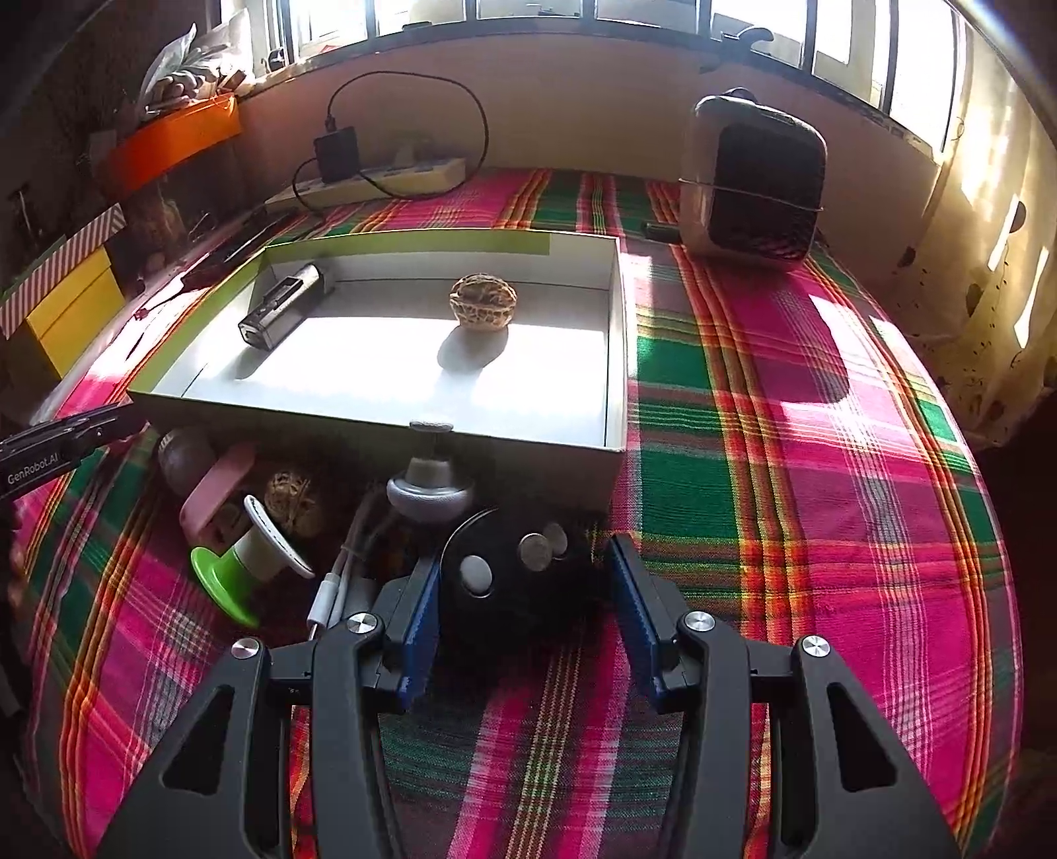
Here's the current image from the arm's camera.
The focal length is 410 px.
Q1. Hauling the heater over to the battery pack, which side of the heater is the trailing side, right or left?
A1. right

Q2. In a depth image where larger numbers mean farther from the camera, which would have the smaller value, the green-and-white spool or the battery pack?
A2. the green-and-white spool

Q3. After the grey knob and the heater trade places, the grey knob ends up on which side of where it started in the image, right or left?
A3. right

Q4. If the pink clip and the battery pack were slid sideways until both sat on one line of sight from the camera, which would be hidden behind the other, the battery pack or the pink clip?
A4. the battery pack

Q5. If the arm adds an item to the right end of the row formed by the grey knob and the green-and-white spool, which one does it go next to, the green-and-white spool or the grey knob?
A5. the grey knob

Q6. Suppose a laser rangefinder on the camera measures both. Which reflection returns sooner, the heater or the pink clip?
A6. the pink clip

